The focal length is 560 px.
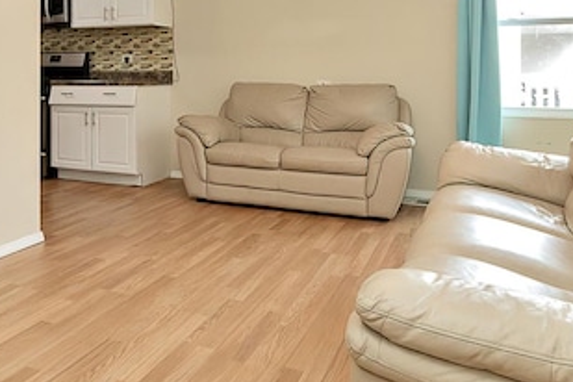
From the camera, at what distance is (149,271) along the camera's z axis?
9.75 feet

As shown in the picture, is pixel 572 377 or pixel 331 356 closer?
pixel 572 377

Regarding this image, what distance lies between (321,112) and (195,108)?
140 centimetres

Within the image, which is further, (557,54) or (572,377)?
(557,54)

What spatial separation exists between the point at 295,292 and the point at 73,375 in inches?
47.2

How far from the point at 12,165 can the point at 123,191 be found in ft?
5.98

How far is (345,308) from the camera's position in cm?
267

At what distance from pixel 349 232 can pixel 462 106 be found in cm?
146

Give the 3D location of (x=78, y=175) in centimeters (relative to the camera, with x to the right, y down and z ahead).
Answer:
(-209, -15, 539)

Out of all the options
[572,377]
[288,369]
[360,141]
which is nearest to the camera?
[572,377]

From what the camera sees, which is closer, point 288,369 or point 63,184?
point 288,369

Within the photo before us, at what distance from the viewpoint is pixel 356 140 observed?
184 inches

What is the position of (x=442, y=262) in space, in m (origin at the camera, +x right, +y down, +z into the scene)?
(0.44, 0.20, 1.80)

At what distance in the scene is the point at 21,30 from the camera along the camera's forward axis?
10.0 ft

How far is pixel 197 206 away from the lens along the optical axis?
14.7 feet

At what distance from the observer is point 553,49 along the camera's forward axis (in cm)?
464

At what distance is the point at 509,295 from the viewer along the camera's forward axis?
1.12 metres

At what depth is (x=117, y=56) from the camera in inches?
219

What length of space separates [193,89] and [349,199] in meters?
2.13

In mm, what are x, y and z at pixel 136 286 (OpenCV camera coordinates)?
(-751, 470, 2757)

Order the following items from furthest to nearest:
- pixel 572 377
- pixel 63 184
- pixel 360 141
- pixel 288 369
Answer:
pixel 63 184 → pixel 360 141 → pixel 288 369 → pixel 572 377

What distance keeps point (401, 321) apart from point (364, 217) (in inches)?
130

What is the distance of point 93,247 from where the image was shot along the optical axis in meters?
3.32
